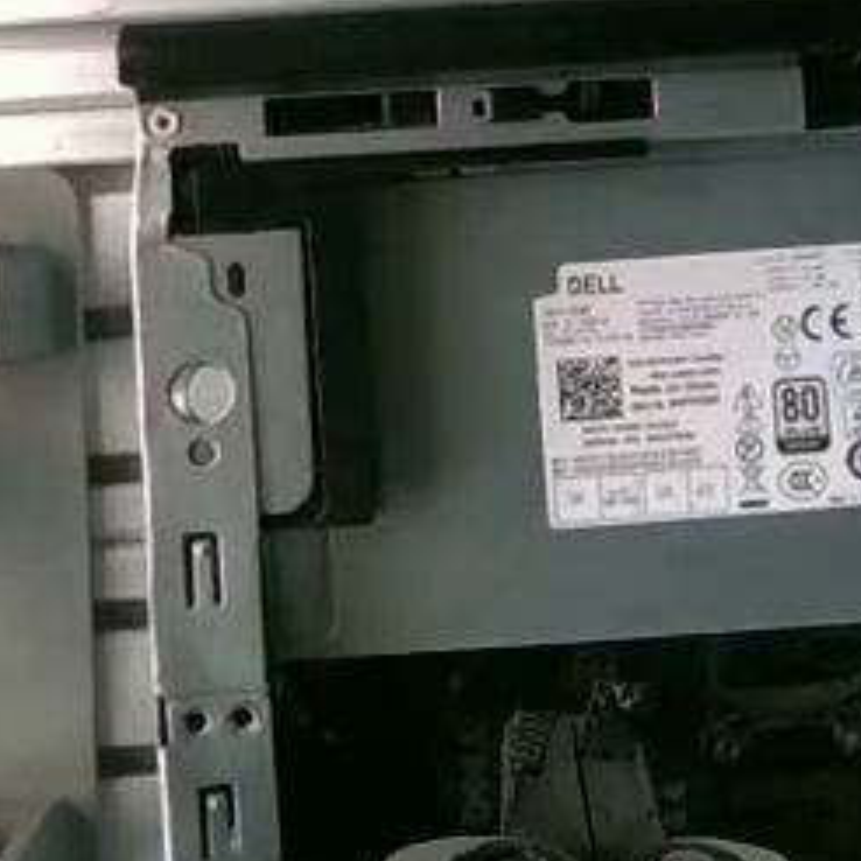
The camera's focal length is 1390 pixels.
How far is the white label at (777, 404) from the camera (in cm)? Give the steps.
Real size: about 4.1 cm
Opposite edges: (766, 254), (785, 508)
Size in pixels = sqrt((785 - 766)^2 + (508 - 254)^2) = 255 px
Distance = focal length * real size / size in pixels = 1390 * 4.1 / 255 = 22.3 cm
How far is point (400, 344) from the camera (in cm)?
22.4
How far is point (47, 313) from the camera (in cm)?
36.8
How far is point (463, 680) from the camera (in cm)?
36.1
